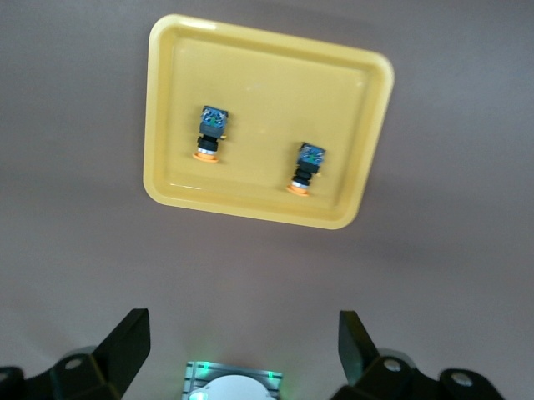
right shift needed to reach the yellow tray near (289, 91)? Yes.
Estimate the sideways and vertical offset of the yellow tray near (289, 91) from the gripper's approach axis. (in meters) Right by 0.044 meters, then up by 0.183 meters.
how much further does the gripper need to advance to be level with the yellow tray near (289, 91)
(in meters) 0.328 meters.
